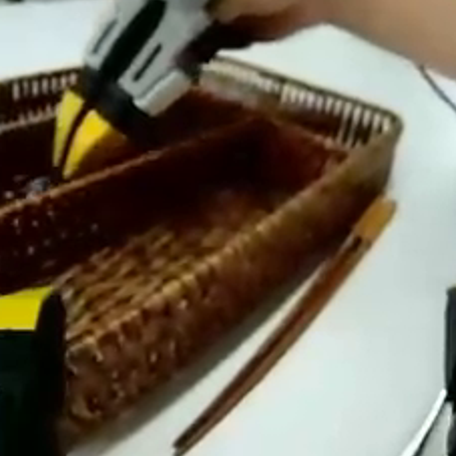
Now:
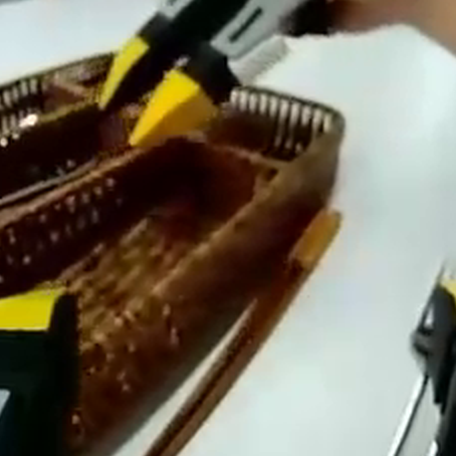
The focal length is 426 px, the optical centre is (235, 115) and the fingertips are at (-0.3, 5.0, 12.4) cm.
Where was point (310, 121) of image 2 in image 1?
[370, 122]
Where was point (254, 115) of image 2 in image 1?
[318, 113]
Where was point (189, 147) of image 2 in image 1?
[267, 131]
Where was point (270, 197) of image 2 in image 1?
[332, 182]
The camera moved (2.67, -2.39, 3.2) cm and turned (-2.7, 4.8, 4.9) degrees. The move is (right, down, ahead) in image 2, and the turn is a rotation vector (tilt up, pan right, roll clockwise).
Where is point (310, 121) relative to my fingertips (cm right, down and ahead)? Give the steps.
Match in image 1: (370, 122)
Lens distortion: small
With the camera's turn undone = (370, 122) rotated by (2.7, -4.8, -4.9) degrees = (331, 92)
Parallax in y = 92 - 121 = -29 px
Pixels from centre = 92 - 115 = -23 px
Depth = (focal length × move down - pixels from centre × move ahead) / parallax = (426 × (-2.39) - (-23) × 3.2) / (-29) = (-1018.14 - (-73.6)) / (-29) = -944.54 / (-29) = 32.6 cm
Right of the camera = (x - centre x) × depth / focal length = (310 - 235) × 32.6 / 426 = 5.7 cm
Down from the camera = (y - centre y) × depth / focal length = (121 - 115) × 32.6 / 426 = 0.5 cm
Offset = (right, down, depth) - fingertips = (5.7, 0.5, 32.6) - (-0.3, 5.0, 12.4) = (6.0, -4.5, 20.2) cm
Between the fingers? no
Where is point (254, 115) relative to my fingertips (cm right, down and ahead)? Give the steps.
Match in image 1: (318, 113)
Lens distortion: too large to triangulate
Estimated depth ≈ 35.3 cm
Right of the camera = (x - centre x) × depth / focal length = (254 - 235) × 35.3 / 426 = 1.6 cm
Down from the camera = (y - centre y) × depth / focal length = (115 - 115) × 35.3 / 426 = 0.0 cm
Offset = (right, down, depth) - fingertips = (1.6, 0.0, 35.3) - (-0.3, 5.0, 12.4) = (1.9, -5.0, 22.9) cm
Between the fingers? no
